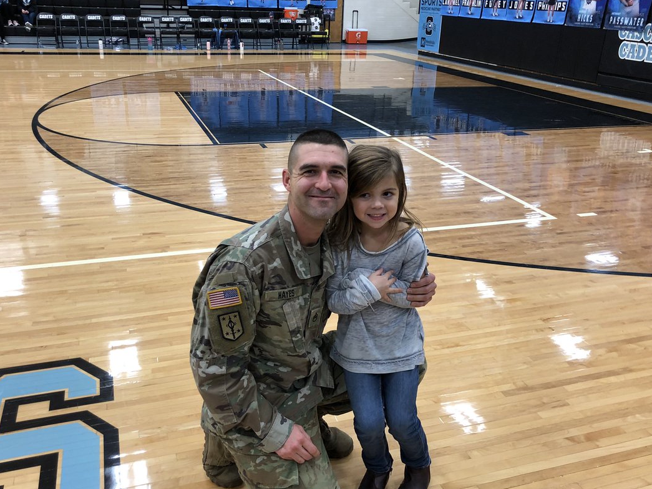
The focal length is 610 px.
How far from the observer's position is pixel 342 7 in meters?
20.8

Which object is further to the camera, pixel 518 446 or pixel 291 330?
pixel 518 446

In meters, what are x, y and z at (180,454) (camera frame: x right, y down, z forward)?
(-0.55, 0.79, 2.26)

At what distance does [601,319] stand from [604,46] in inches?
384

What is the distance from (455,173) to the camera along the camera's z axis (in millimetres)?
6194

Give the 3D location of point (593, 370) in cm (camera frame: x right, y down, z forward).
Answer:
(126, 59, 288)

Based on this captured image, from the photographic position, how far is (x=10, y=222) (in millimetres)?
4453

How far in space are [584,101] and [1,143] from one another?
9.13m

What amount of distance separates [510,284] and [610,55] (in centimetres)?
934

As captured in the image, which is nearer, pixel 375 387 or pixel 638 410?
pixel 375 387

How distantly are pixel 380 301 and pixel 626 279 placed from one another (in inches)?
101

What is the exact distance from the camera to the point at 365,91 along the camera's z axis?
1118 cm

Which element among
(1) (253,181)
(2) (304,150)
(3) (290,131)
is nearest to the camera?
(2) (304,150)

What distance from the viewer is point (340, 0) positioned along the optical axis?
20582 millimetres

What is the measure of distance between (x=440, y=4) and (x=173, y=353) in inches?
642

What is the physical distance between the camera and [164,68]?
13.4 metres

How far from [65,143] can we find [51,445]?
5.25 m

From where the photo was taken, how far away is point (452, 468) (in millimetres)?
2246

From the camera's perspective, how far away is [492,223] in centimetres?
481

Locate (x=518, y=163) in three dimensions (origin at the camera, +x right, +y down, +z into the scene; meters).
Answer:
(2.10, -0.89, 6.66)

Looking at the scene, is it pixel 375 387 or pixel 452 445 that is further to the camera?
pixel 452 445

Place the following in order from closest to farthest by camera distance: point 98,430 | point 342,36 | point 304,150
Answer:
point 304,150, point 98,430, point 342,36

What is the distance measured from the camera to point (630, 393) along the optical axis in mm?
2716
